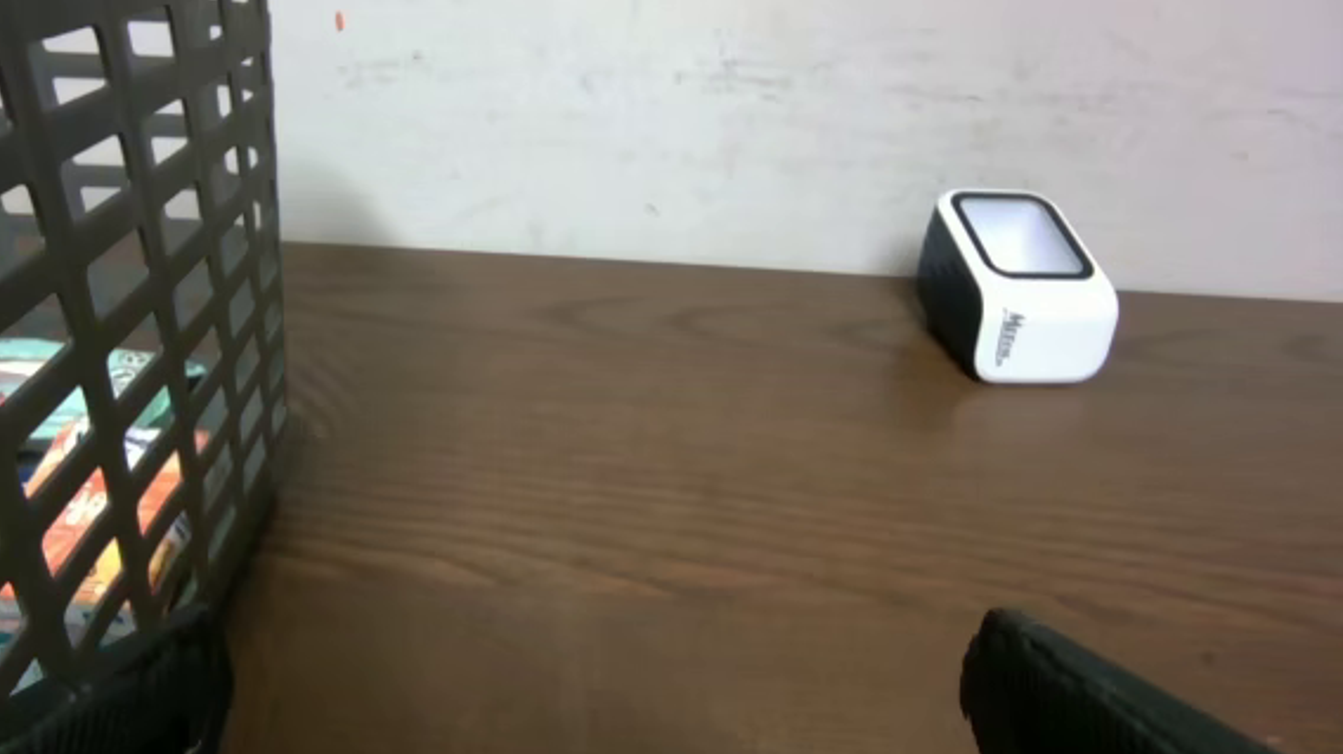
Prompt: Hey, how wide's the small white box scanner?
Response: approximately 12.0 cm

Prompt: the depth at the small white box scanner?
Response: approximately 45.0 cm

